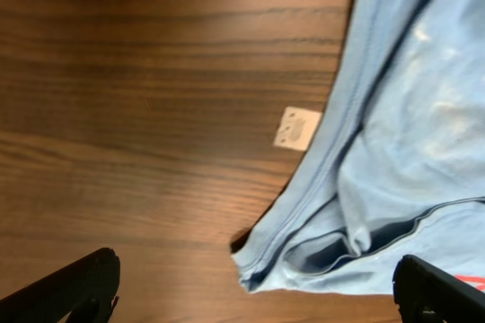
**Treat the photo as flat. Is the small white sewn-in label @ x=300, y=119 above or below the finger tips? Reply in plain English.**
In the photo, the small white sewn-in label @ x=300, y=119 is above the finger tips.

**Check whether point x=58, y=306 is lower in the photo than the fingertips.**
Yes.

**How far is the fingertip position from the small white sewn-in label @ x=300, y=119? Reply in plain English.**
Around 0.106 m to the small white sewn-in label @ x=300, y=119.

